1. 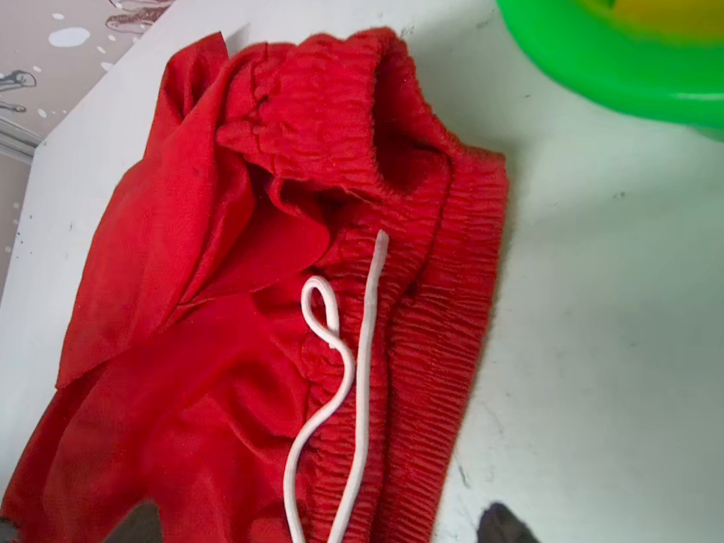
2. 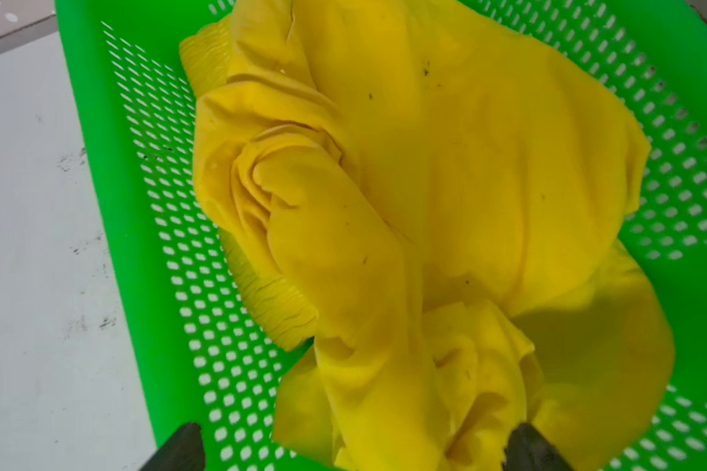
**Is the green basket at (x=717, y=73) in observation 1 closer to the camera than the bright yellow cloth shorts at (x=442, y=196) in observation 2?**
Yes

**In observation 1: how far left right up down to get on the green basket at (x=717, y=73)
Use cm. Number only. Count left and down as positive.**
(-8.0, -8.1)

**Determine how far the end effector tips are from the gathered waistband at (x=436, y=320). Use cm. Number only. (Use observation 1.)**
12.2

